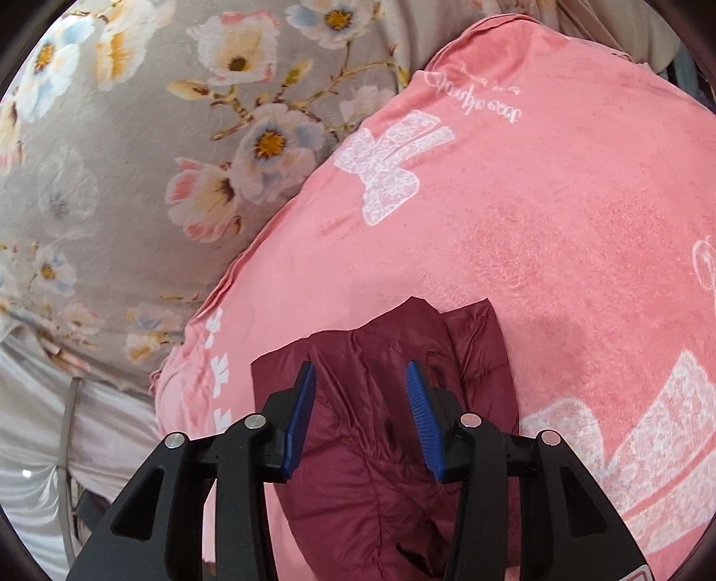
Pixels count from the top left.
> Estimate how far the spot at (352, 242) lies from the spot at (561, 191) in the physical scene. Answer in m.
Best guess: 0.310 m.
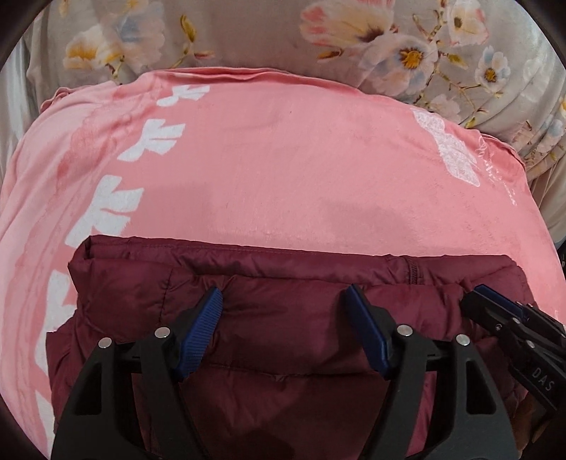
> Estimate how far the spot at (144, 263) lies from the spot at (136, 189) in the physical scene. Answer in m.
Best guess: 0.149 m.
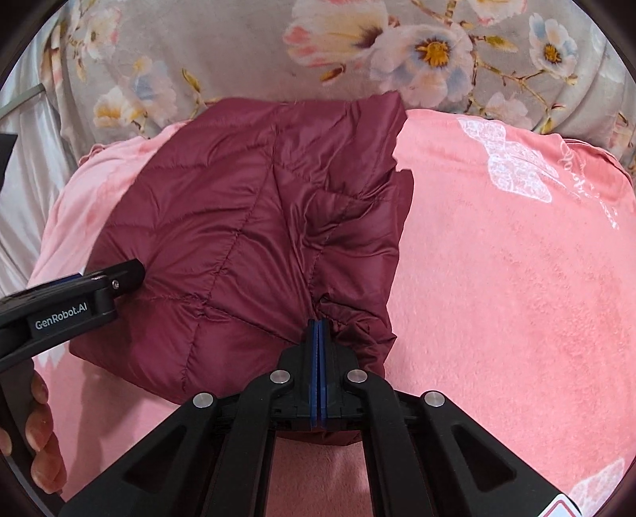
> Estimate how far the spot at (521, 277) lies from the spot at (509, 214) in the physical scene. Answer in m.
Best guess: 0.091 m.
